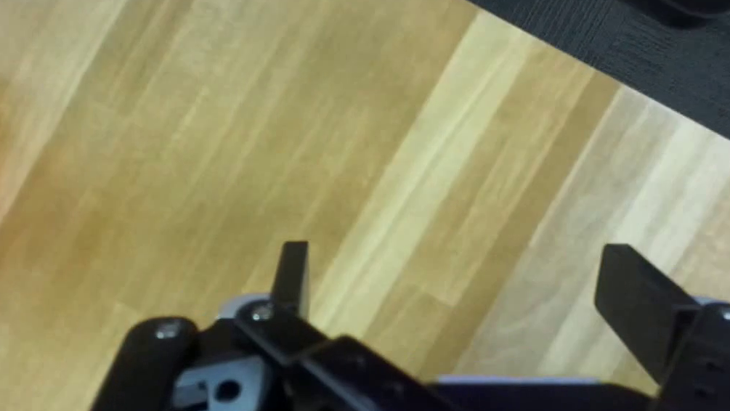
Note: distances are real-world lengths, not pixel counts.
From the point at (467, 377) to the point at (276, 49) it is 164 millimeters.
The Euclidean distance from the point at (248, 223) to the point at (23, 261) measures 102 millimeters.
From the viewpoint of this photo, the point at (330, 19) is 230 millimeters away.
The point at (23, 261) appears at a camera distance of 235 millimeters.
The estimated depth of the point at (276, 49) from the camera is 231 millimeters.
The distance from the point at (362, 83) to the point at (330, 19) is 31 millimeters.
The range from the camera to the point at (248, 223) is 231 millimeters.
